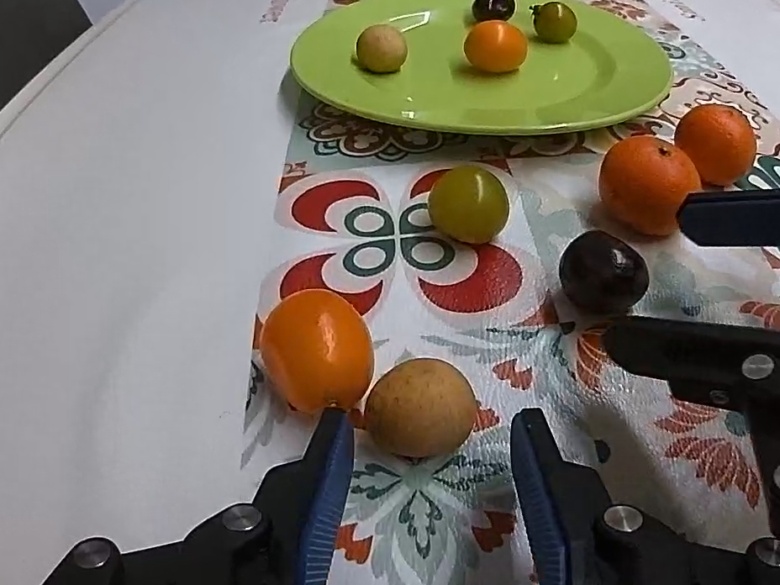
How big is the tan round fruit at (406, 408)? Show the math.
Physical size: about 2.8 cm
Edges: (366, 408), (477, 408)
Size in the image = 477 - 366 = 111 px
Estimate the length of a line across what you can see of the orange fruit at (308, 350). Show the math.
Physical size: about 3.1 cm
Edges: (260, 355), (372, 345)
Size in the image = sqrt((372 - 260)^2 + (355 - 345)^2) = 112 px
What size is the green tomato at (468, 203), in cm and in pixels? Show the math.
Physical size: about 2.8 cm
Edges: (434, 186), (506, 222)
Size in the image = sqrt((506 - 434)^2 + (222 - 186)^2) = 80 px
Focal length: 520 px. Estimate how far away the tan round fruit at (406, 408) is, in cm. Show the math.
Distance = focal length * physical size / size in the image = 520 * 2.8 / 111 = 13.1 cm
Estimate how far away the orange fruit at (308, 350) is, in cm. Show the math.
Distance = focal length * physical size / size in the image = 520 * 3.1 / 112 = 14.4 cm
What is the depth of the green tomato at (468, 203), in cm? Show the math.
Distance = focal length * physical size / size in the image = 520 * 2.8 / 80 = 18.2 cm
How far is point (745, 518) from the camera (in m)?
0.117
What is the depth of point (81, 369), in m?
0.155
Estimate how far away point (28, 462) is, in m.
0.130
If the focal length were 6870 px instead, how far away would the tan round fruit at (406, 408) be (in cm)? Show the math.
Distance = focal length * physical size / size in the image = 6870 * 2.8 / 111 = 173.3 cm
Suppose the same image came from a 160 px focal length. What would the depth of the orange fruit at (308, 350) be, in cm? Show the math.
Distance = focal length * physical size / size in the image = 160 * 3.1 / 112 = 4.4 cm
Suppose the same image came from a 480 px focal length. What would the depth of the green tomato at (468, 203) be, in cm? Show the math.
Distance = focal length * physical size / size in the image = 480 * 2.8 / 80 = 16.8 cm
